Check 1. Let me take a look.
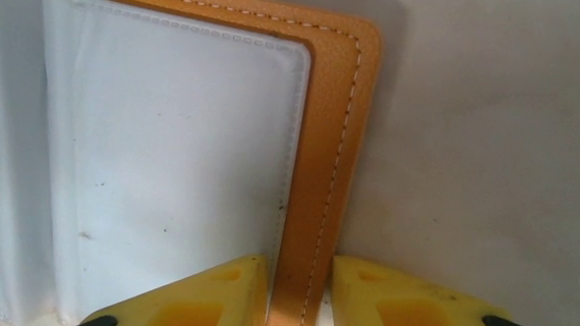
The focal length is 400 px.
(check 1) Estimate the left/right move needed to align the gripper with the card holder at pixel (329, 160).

0.005 m to the right.

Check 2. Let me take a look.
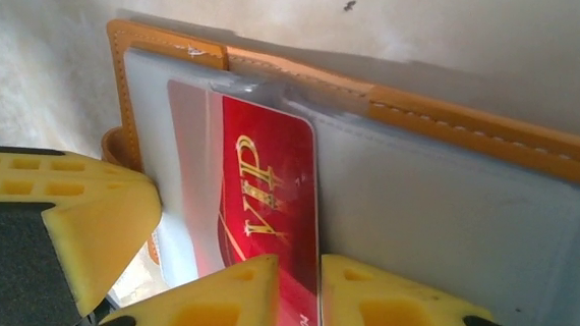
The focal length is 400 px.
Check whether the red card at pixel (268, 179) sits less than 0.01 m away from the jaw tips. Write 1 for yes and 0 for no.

0

